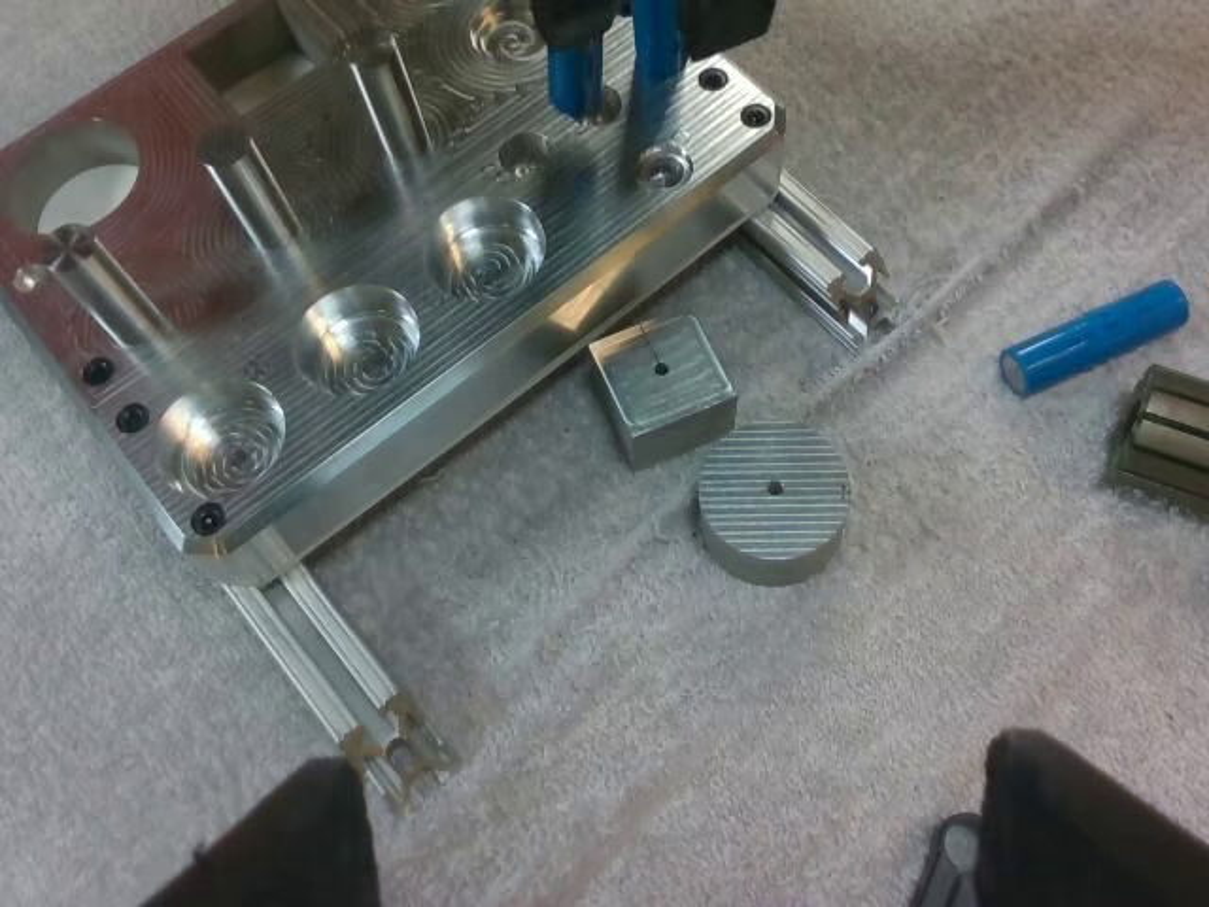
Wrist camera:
If the image's left-right axis were reversed, which side of the blue cylinder seen at (1109, 331) would the round ribbed metal disc be on: right or left? Answer in JSON.
Answer: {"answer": "right"}
A card covers exactly one half of the image, right or left. Which half must it be if the blue cylinder seen at (1109, 331) is hidden? Answer in JSON.
Answer: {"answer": "right"}
